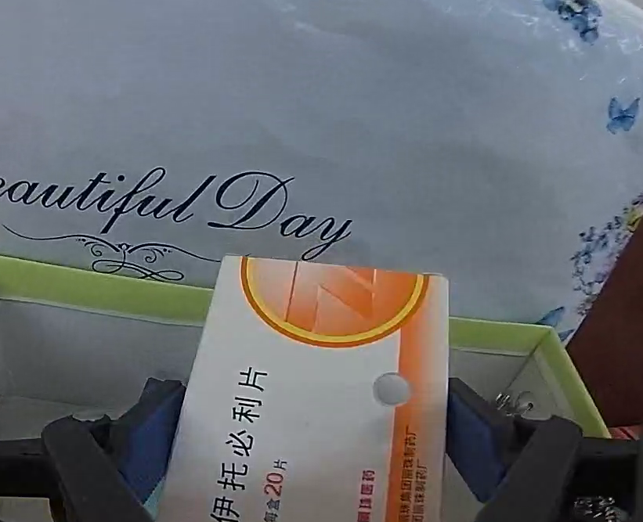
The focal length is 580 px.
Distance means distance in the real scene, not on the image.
<question>What distance separates the spot at 117,162 from the spot at 479,26?</question>
<answer>approximately 5.5 inches</answer>
<question>Which would the camera see as farther away: the spot at 380,277 or the spot at 479,26?</question>
<answer>the spot at 479,26</answer>
<question>Estimate the distance that separates the spot at 434,286 and the spot at 142,419.</question>
<answer>approximately 3.3 inches</answer>
<question>Is the spot at 117,162 more than 12 inches from where the picture was taken? (Y/N)</question>
<answer>N</answer>
<question>I'm trying to tell which is farther from the camera, the spot at 434,286 or the spot at 16,150.</question>
<answer>the spot at 16,150</answer>
<question>Is the spot at 142,419 farther from the camera than the spot at 486,153, or is it the other way around?</question>
<answer>the spot at 486,153</answer>
<question>How far is it from the spot at 380,277 over to the spot at 16,150?</question>
<answer>approximately 5.3 inches</answer>
